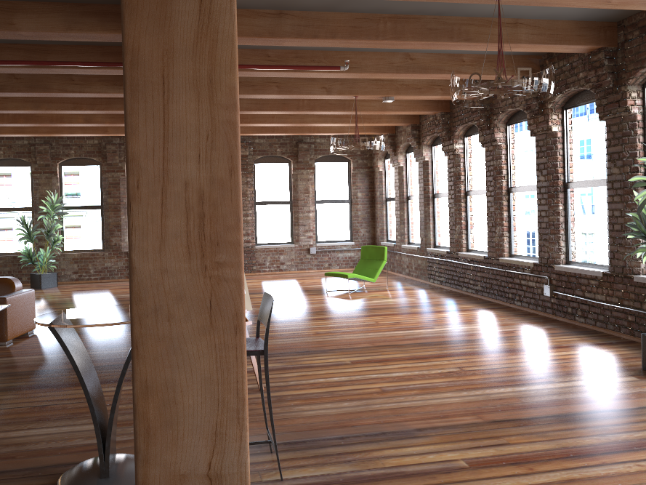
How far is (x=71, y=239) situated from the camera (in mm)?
14616

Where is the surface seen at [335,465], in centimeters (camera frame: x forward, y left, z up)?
(375, -7, -127)

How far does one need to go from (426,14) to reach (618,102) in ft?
7.64

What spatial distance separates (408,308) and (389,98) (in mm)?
3100

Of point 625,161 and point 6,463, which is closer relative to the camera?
point 6,463

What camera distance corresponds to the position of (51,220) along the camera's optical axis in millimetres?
14358

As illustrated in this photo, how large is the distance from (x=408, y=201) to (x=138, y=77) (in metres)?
12.6

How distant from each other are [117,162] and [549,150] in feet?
32.2

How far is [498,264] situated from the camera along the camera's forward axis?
9.81 m

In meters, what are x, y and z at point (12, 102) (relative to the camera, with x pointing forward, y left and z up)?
(9.63, 4.71, 2.12)

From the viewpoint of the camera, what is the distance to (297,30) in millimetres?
6105

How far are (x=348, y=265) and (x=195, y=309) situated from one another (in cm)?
1425

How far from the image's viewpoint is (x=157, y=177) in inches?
64.3

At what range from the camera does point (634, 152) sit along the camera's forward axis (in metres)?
6.83

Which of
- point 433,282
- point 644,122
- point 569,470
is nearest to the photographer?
point 569,470

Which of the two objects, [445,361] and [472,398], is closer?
[472,398]

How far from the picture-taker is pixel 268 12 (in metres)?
6.04

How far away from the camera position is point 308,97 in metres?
9.32

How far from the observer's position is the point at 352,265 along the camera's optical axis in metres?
15.9

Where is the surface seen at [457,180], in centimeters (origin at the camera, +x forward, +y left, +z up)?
(1117, -233, 107)

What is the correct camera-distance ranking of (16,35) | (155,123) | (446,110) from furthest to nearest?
(446,110), (16,35), (155,123)

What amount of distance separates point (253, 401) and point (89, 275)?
10.7m

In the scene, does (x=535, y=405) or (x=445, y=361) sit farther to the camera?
(x=445, y=361)
